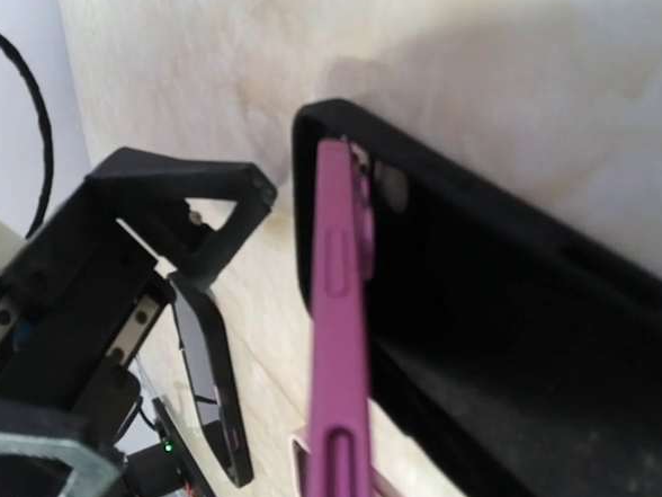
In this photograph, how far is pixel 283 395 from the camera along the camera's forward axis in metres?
0.27

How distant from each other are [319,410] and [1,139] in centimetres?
70.5

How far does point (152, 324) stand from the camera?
9.45 inches

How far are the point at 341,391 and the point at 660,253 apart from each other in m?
0.06

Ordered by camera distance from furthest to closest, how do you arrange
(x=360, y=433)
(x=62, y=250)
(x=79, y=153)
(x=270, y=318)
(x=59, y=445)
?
1. (x=79, y=153)
2. (x=270, y=318)
3. (x=62, y=250)
4. (x=59, y=445)
5. (x=360, y=433)

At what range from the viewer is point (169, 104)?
29.6 centimetres

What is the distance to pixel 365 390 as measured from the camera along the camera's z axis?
69 mm

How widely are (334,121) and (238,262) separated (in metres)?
0.15

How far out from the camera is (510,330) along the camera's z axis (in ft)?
0.38

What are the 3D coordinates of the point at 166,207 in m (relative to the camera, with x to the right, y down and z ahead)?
(-0.064, -0.016, 0.219)

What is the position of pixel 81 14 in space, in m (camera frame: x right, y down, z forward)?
(-0.224, -0.210, 0.469)

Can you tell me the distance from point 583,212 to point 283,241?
0.14 m

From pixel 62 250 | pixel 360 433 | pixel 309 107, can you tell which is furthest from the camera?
pixel 62 250

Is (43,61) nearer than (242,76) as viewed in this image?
No

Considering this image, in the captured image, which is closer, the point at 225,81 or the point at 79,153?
the point at 225,81

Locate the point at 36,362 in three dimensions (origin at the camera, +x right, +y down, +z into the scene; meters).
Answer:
(-0.104, 0.041, 0.189)

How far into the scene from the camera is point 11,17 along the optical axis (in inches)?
22.95

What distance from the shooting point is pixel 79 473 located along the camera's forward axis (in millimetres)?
128

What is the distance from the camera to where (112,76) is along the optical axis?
1.358ft

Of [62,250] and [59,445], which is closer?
[59,445]

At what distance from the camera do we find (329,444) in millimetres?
64

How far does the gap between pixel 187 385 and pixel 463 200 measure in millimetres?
445

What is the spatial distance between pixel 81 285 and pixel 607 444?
0.18 meters
